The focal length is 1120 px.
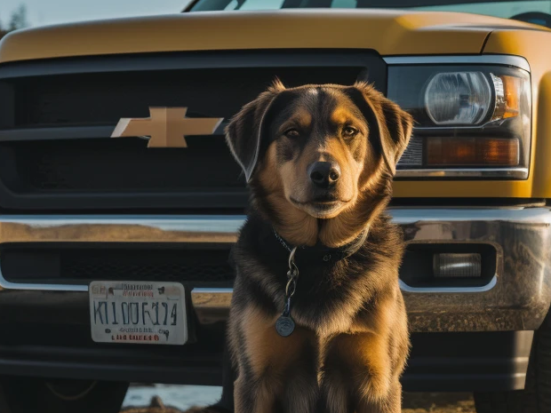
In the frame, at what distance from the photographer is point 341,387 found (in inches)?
119

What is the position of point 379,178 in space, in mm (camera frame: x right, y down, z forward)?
(307, -84, 3298)

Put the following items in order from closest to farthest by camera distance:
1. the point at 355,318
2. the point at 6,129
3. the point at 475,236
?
the point at 355,318
the point at 475,236
the point at 6,129

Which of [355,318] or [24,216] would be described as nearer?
[355,318]

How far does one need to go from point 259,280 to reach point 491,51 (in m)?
1.39

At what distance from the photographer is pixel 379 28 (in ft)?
13.2

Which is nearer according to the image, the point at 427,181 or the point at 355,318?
the point at 355,318

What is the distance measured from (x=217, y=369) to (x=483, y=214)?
1162 millimetres

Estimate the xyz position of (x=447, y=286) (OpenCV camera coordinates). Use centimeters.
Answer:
(60, 28, 385)

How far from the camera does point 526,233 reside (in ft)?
12.7

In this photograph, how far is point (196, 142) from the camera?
415 centimetres

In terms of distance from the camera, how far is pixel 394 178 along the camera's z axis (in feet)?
12.7

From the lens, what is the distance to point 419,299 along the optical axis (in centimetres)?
384

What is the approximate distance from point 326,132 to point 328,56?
94cm

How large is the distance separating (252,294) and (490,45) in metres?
1.45

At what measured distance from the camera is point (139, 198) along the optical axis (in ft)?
13.8

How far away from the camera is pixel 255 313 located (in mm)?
3044

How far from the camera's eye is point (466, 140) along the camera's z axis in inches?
153

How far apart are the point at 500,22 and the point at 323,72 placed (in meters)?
0.80

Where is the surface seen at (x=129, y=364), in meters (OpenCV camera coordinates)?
(-0.56, 0.61, 4.29)

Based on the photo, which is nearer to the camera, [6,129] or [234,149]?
[234,149]

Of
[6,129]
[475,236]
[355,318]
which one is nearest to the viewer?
[355,318]

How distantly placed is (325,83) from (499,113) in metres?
0.62
